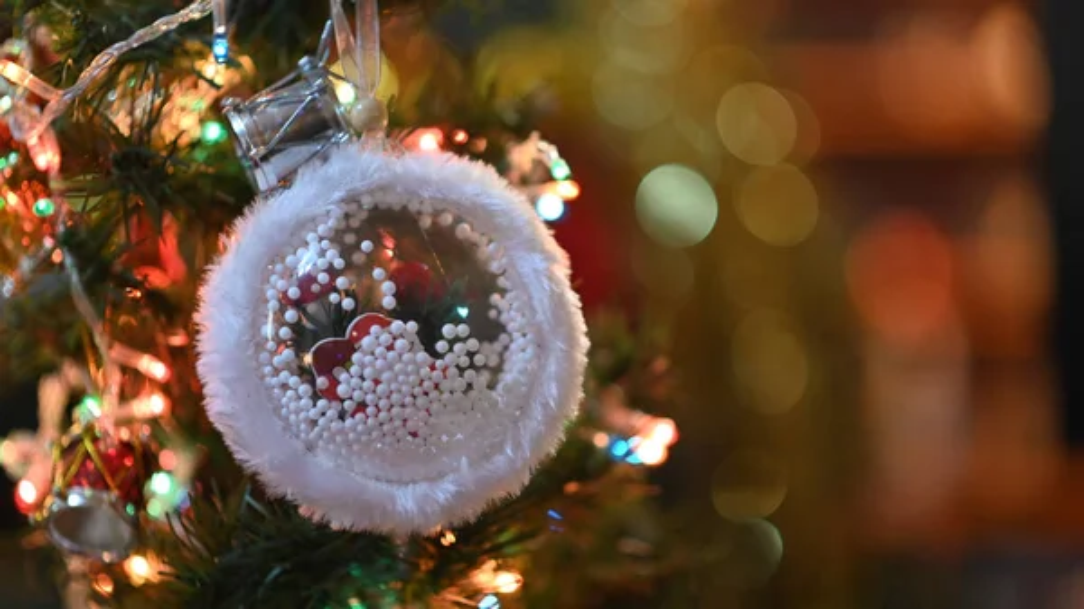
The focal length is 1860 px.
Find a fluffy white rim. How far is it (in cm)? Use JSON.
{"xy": [246, 313], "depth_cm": 42.6}
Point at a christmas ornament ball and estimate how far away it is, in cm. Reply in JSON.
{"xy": [392, 340], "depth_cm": 42.7}
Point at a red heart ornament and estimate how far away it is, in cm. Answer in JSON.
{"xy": [342, 351], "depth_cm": 42.7}
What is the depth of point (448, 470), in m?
0.432
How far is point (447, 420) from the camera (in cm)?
43.0
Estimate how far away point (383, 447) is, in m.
0.429
